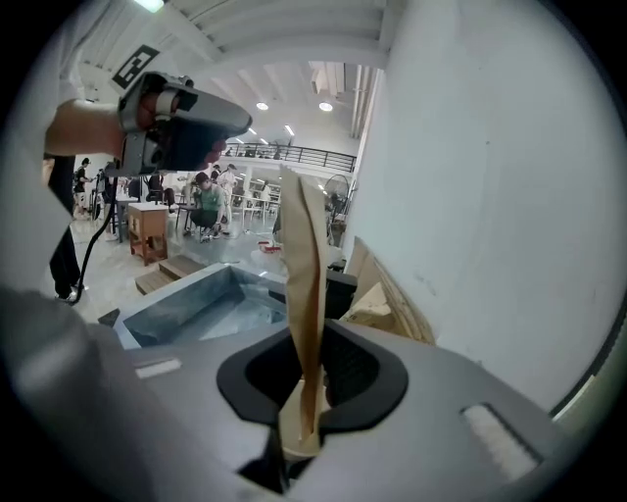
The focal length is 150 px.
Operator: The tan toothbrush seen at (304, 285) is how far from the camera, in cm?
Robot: 8
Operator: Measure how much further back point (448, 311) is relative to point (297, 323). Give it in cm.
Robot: 3
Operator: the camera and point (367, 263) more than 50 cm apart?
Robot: No.
